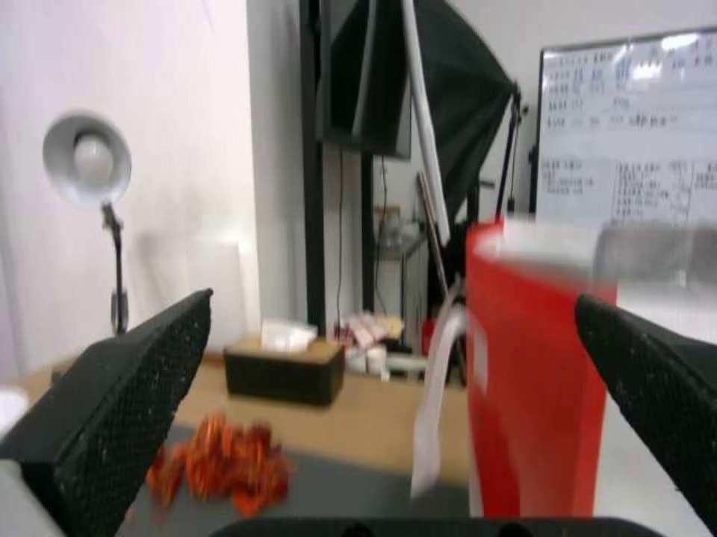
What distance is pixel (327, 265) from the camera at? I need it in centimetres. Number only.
114.7
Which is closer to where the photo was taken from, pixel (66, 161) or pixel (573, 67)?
pixel (66, 161)
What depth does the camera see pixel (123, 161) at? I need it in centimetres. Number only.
65.4
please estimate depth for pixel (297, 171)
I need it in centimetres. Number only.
102.8
